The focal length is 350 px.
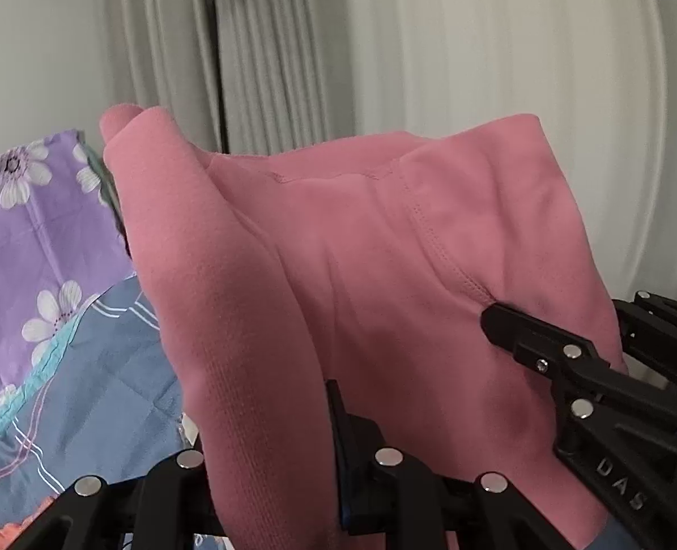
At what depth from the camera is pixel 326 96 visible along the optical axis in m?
0.68

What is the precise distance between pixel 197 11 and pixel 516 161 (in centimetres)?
97.8

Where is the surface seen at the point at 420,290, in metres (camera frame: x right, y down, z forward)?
(0.032, 0.006, 0.132)

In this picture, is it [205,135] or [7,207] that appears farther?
[205,135]

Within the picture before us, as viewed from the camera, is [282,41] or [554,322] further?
[282,41]

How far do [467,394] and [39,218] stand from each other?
962mm

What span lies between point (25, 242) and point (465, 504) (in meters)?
0.96

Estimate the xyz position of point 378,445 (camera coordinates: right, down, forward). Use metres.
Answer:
(0.011, 0.042, 0.079)

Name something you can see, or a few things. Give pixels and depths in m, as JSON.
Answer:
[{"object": "blue striped blanket", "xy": [86, 388], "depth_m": 0.386}]

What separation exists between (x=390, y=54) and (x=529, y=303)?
68.4cm

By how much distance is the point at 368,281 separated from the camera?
5.23 inches

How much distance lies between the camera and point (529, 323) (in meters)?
0.11

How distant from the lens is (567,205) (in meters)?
0.11

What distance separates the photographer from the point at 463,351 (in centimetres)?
12.6

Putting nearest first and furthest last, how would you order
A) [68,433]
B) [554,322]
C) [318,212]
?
1. [554,322]
2. [318,212]
3. [68,433]

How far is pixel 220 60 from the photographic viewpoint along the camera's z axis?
2.458ft

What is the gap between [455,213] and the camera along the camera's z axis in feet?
0.43

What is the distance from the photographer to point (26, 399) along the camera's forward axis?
1.263 ft
